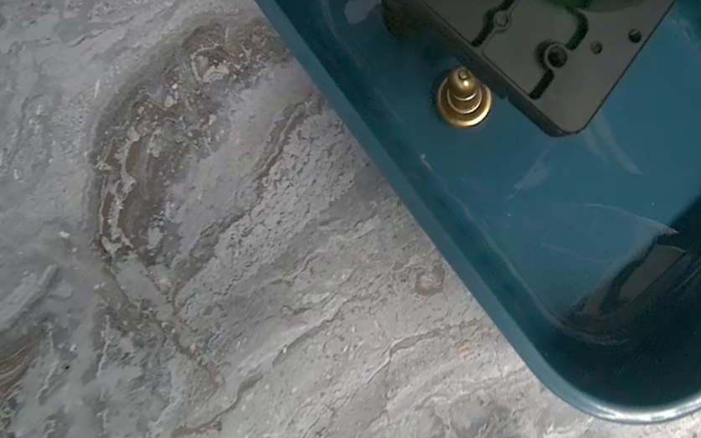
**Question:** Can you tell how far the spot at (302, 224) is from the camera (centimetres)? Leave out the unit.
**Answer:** 26.2

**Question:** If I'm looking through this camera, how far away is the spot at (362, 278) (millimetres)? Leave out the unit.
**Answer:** 255

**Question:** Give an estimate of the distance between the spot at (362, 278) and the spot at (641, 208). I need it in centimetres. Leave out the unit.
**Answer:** 12.7

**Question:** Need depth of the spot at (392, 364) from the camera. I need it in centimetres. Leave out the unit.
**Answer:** 25.0

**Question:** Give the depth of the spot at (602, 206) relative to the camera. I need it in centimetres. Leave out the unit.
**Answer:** 23.1

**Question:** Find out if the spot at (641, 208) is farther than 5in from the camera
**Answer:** yes

